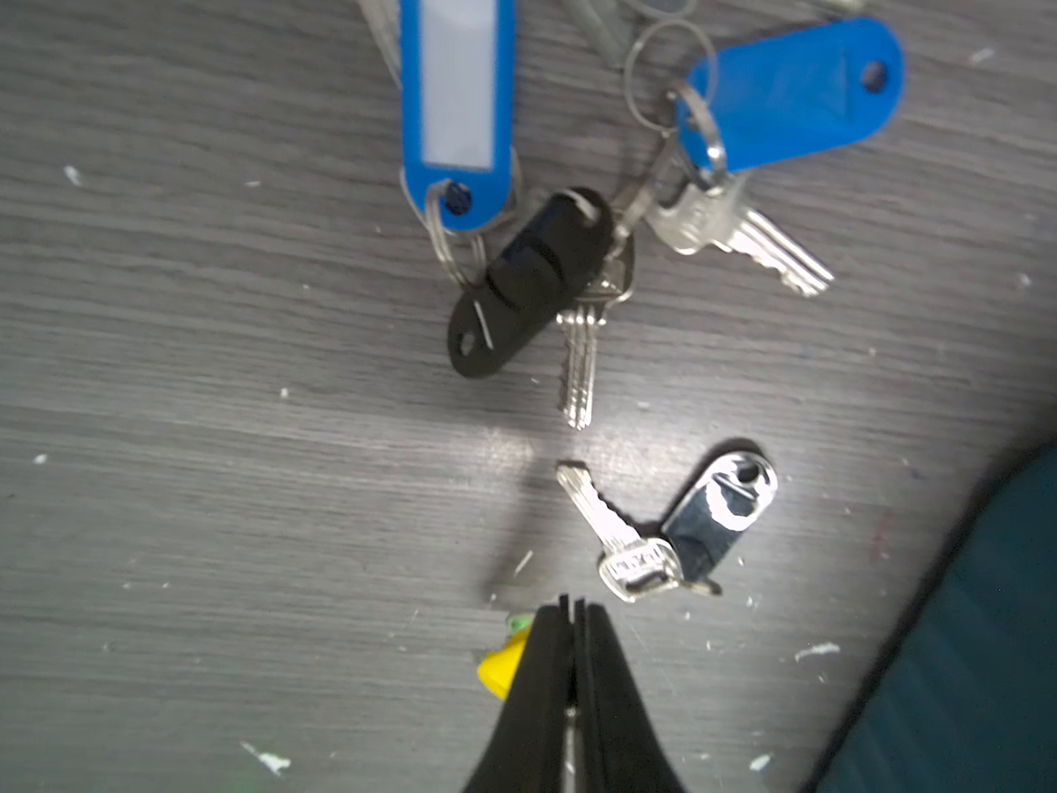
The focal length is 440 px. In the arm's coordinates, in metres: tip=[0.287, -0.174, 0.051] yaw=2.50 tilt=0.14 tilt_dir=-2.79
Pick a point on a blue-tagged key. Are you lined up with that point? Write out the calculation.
Blue-tagged key: pixel (456, 34)
Where the gripper would land: (550, 516)
Offset right in the image ≈ -0.018 m
Offset up in the image ≈ 0.110 m
Image right, in the arm's axes = (cos(yaw), sin(yaw)) = (cos(2.50), sin(2.50)) = (-0.801, 0.598)
Image up, in the arm's axes = (-sin(yaw), cos(yaw)) = (-0.598, -0.801)
Move = offset right × image right + offset up × image up = -0.018 × (-0.801, 0.598) + 0.110 × (-0.598, -0.801) = (-0.051, -0.099) m
Target = tip + move = (0.287, -0.174) + (-0.051, -0.099) = (0.236, -0.273) m
Distance to move = √((-0.051)² + (-0.099)²) = 0.111 m
Lined up (within 0.02 m)? 0.111 ≥ 0.02, so no
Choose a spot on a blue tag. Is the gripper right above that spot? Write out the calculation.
Blue tag: pixel (809, 89)
Where the gripper would land: (550, 516)
Offset right in the image ≈ 0.054 m
Offset up in the image ≈ 0.101 m
Image right, in the arm's axes = (cos(yaw), sin(yaw)) = (cos(2.50), sin(2.50)) = (-0.801, 0.598)
Image up, in the arm's axes = (-sin(yaw), cos(yaw)) = (-0.598, -0.801)
Move = offset right × image right + offset up × image up = 0.054 × (-0.801, 0.598) + 0.101 × (-0.598, -0.801) = (-0.104, -0.049) m
Target = tip + move = (0.287, -0.174) + (-0.104, -0.049) = (0.183, -0.223) m
Distance to move = √((-0.104)² + (-0.049)²) = 0.115 m
Lined up (within 0.02 m)? 0.115 ≥ 0.02, so no
